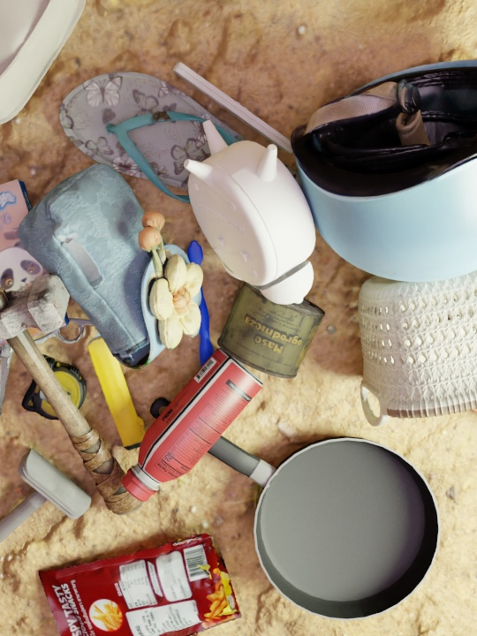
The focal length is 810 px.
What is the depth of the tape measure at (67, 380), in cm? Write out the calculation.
Edges: (68, 363), (46, 418)
Physical size parallel to the image plane ~ 6.3 cm
Size in pixels = sqrt((68 - 46)**2 + (418 - 363)**2) = 59 px
Depth = focal length * physical size / size in pixels = 810 * 6.3 / 59 = 86.5 cm
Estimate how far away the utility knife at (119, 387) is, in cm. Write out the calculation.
Edges: (95, 337), (137, 447)
Physical size parallel to the image plane ~ 12.6 cm
Size in pixels = sqrt((137 - 95)**2 + (447 - 337)**2) = 118 px
Depth = focal length * physical size / size in pixels = 810 * 12.6 / 118 = 86.5 cm
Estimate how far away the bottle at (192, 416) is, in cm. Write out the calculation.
Edges: (242, 366), (129, 493)
Physical size parallel to the image plane ~ 17.7 cm
Size in pixels = sqrt((242 - 129)**2 + (493 - 366)**2) = 170 px
Depth = focal length * physical size / size in pixels = 810 * 17.7 / 170 = 84.3 cm
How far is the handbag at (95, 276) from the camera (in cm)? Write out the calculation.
Edges: (39, 201), (164, 349)
Physical size parallel to the image plane ~ 18.6 cm
Size in pixels = sqrt((164 - 39)**2 + (349 - 201)**2) = 194 px
Depth = focal length * physical size / size in pixels = 810 * 18.6 / 194 = 77.7 cm
